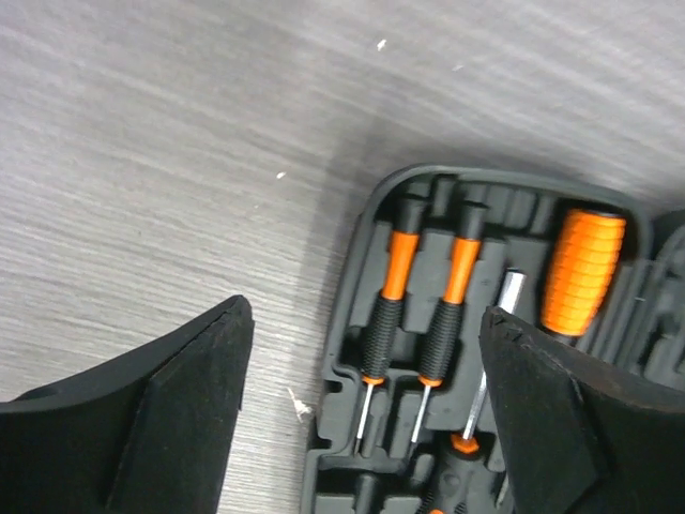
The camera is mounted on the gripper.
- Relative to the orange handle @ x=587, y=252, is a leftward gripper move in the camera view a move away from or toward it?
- away from
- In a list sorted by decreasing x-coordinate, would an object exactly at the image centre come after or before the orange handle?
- after
